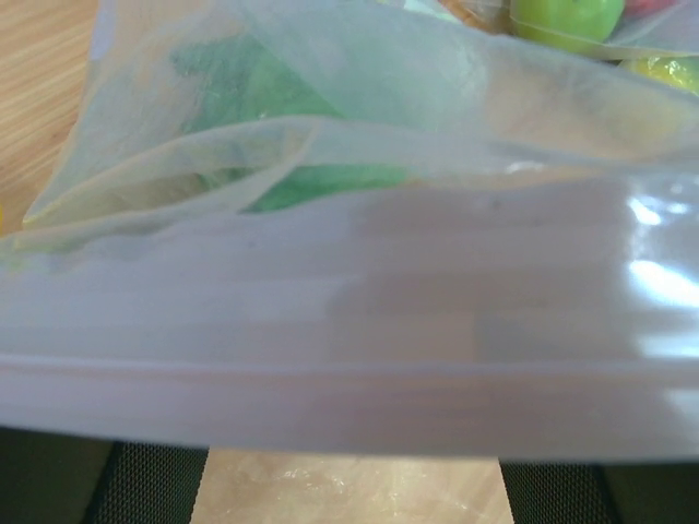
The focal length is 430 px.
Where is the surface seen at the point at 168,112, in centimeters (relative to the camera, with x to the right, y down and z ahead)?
(-10.3, -8.4, 23.2)

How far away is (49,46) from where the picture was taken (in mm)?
239

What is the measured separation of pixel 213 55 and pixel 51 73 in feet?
0.293

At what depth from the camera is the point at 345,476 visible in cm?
22.6

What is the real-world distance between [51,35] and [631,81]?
15.27 inches

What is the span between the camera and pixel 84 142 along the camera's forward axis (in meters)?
0.228

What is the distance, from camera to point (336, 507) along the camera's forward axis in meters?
0.221

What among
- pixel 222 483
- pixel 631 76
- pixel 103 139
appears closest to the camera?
pixel 222 483

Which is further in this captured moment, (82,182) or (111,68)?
(111,68)

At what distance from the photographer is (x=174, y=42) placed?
245 mm

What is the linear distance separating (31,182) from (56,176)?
0.012m

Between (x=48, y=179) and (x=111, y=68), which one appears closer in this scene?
(x=48, y=179)

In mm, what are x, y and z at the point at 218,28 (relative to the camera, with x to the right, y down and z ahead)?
(-81, -138, 247)

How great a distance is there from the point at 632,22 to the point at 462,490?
361 mm

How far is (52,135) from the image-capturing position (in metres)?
0.226

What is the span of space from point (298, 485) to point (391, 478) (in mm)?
52

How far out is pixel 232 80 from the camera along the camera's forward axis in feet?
0.786

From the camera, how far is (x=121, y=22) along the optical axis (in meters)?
0.250

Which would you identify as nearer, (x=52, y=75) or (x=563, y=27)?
(x=52, y=75)

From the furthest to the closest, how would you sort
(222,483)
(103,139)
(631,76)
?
(631,76), (103,139), (222,483)

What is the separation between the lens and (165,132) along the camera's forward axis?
8.88 inches

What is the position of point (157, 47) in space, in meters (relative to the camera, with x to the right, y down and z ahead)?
(-0.115, -0.126, 0.244)

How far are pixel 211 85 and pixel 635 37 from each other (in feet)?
1.014
